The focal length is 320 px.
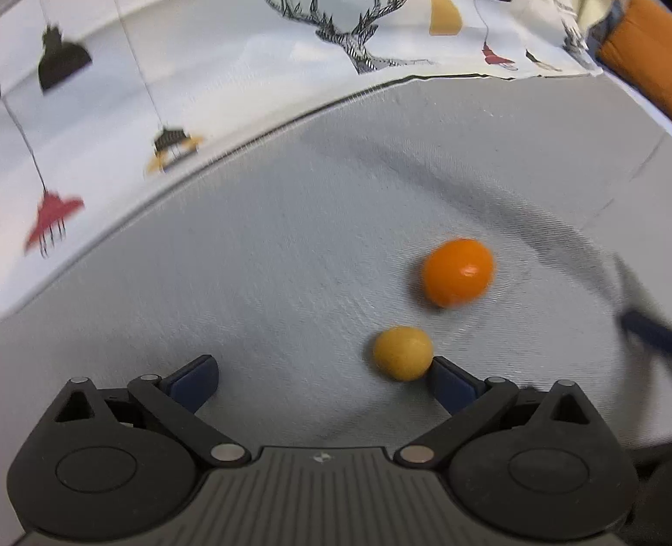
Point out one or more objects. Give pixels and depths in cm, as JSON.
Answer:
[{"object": "orange fruit", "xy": [458, 277], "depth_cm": 14.6}, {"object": "small yellow fruit", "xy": [403, 353], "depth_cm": 13.6}]

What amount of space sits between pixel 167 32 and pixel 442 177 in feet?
0.904

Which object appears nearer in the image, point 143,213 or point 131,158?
point 143,213

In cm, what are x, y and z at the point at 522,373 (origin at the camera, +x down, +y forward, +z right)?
(4.9, 13.6, 9.4)

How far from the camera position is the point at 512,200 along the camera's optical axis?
19.2 centimetres

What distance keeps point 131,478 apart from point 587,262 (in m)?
0.242

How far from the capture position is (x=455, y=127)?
0.235 metres

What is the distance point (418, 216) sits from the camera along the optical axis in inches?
7.46

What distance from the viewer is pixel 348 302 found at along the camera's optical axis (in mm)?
162

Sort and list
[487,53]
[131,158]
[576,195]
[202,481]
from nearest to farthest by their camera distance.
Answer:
[202,481] < [576,195] < [131,158] < [487,53]

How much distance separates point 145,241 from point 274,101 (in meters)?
0.168

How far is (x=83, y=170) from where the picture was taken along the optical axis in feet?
0.712

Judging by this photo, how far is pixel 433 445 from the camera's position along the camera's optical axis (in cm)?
6.2

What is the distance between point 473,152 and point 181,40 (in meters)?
0.278

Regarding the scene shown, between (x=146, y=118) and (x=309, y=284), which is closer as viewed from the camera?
(x=309, y=284)

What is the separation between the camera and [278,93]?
264mm

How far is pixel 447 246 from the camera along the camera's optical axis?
0.156 metres

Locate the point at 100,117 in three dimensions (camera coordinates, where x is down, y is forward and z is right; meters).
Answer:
(-0.149, 0.215, -0.220)
